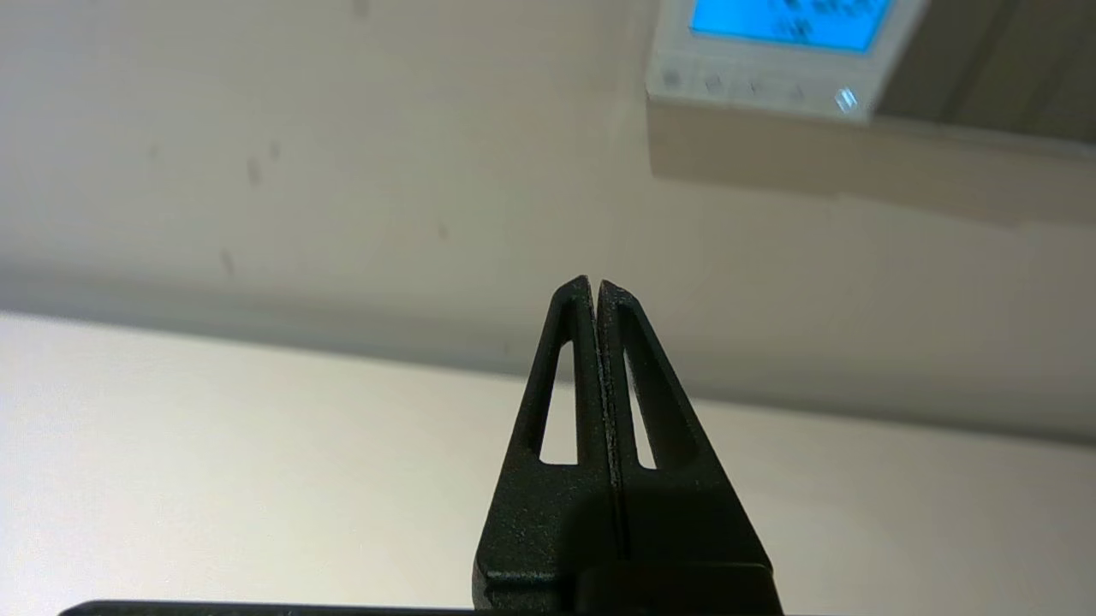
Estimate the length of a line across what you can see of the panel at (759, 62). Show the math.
Real size ≈ 8.9 cm
Endpoints: (648, 62), (897, 62)
Size in the image = 897 - 648 = 249 px
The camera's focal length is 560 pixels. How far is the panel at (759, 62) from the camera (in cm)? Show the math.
Distance from the camera = focal length × real size / size in the image = 560 × 8.9 / 249 = 20.0 cm
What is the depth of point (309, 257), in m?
0.317
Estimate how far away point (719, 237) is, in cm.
27.9
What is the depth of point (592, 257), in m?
0.297
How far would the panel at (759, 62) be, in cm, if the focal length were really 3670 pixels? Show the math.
Distance from the camera = focal length × real size / size in the image = 3670 × 8.9 / 249 = 131.2 cm
